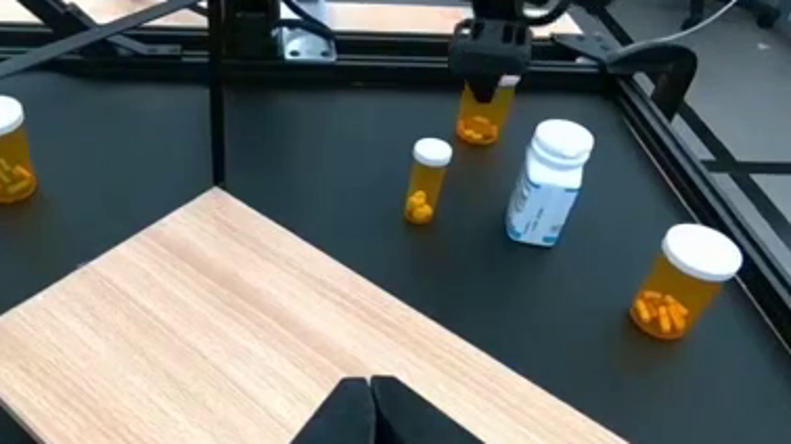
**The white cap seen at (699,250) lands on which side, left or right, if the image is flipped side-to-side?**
left

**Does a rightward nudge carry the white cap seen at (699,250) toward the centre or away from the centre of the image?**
away from the centre

